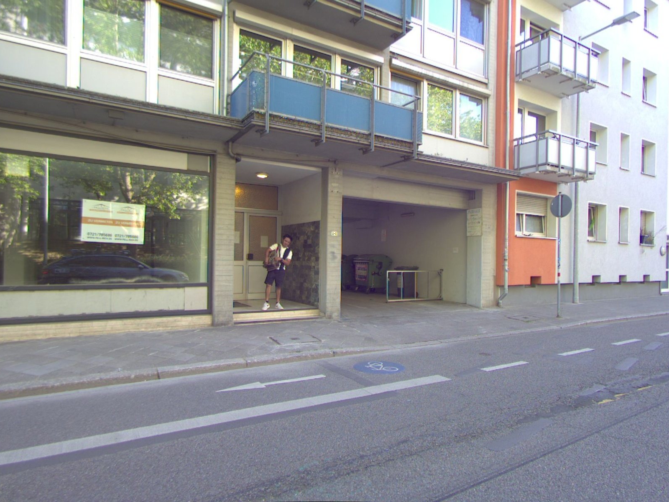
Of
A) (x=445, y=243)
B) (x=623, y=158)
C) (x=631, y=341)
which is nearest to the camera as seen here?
(x=631, y=341)

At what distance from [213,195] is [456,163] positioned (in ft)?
19.6

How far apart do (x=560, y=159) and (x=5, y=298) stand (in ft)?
44.3

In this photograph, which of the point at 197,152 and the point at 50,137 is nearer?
the point at 50,137

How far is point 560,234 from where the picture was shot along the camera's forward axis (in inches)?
553

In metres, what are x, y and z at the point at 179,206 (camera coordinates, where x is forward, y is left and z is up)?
(10.78, 4.11, 1.12)

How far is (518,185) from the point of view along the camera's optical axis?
42.3ft

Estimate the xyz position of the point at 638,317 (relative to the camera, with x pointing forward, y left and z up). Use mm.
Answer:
(11234, -8152, -1714)

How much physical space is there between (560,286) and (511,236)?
3.46 metres

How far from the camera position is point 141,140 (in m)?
7.41

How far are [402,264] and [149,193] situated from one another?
27.2 ft

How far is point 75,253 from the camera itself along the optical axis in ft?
61.4

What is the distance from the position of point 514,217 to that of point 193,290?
10316 millimetres

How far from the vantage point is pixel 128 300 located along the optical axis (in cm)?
741

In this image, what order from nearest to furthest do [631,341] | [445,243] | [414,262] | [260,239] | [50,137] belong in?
[50,137], [631,341], [260,239], [445,243], [414,262]

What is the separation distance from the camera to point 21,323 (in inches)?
258

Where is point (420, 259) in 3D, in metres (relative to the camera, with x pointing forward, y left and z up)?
(14.51, -3.00, -0.29)

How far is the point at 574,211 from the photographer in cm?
1412

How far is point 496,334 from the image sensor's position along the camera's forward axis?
8.43 metres

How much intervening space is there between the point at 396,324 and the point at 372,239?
324 inches

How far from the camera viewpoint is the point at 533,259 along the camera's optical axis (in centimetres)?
1329

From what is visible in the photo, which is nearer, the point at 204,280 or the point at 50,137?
the point at 50,137
